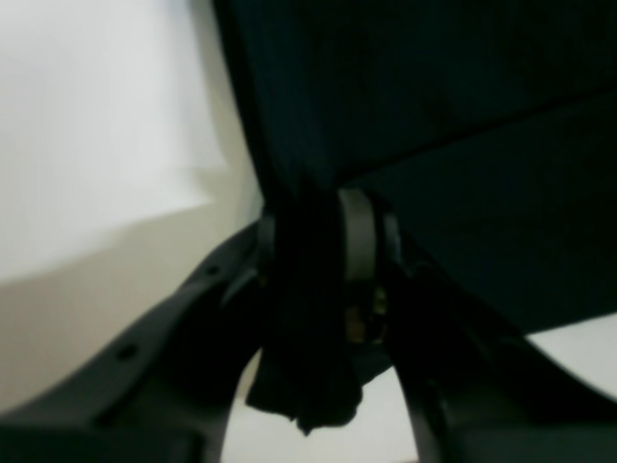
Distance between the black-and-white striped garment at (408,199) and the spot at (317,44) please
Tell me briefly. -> There isn't a black-and-white striped garment in this view.
Find the large black cloth T-shirt. Give the pixel, then the depth in inches. -> (517,160), 5.0 inches
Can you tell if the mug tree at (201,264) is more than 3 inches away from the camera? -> I can't spot any mug tree.
